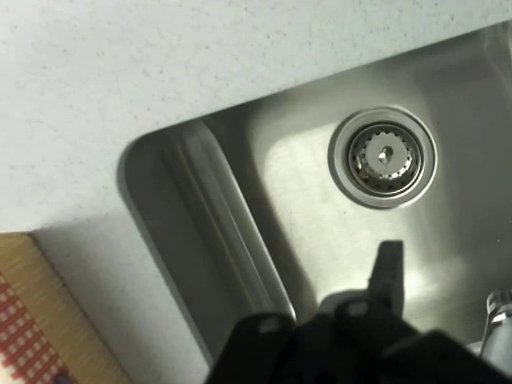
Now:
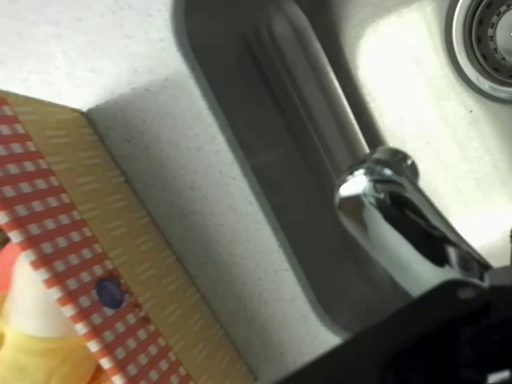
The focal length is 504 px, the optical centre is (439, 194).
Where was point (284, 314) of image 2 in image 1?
[192, 382]
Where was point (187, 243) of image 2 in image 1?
[114, 330]
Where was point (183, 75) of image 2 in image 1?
[122, 213]
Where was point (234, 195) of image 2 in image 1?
[157, 297]
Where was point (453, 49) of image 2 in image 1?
[334, 165]
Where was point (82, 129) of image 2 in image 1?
[30, 249]
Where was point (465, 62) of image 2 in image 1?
[342, 175]
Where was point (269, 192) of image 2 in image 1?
[184, 291]
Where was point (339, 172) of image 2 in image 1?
[238, 260]
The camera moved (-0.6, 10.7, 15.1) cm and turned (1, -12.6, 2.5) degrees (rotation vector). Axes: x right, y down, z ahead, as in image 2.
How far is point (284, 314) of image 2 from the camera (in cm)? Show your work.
Same point in image 1: (192, 382)
Lens distortion: small
Corrected for the turn = (192, 382) rotated by (-1, 12.6, -2.5) degrees = (325, 385)
Parallax in y = 385 − 314 = 71 px
Pixels from centre = 385 − 194 = 191 px
Depth = (focal length × move down − pixels from centre × move ahead) / parallax = (504 × 10.7 − 191 × 15.1) / 71 = (5392.8 − 2884.1) / 71 = 2508.7 / 71 = 35.3 cm
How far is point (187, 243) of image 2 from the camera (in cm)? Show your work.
Same point in image 1: (114, 330)
Lens distortion: small
Corrected for the turn = (114, 330) rotated by (-1, 12.6, -2.5) degrees = (258, 335)
Parallax in y = 335 − 243 = 92 px
Pixels from centre = 335 − 194 = 141 px
Depth = (focal length × move down − pixels from centre × move ahead) / parallax = (504 × 10.7 − 141 × 15.1) / 92 = (5392.8 − 2129.1) / 92 = 3263.7 / 92 = 35.5 cm
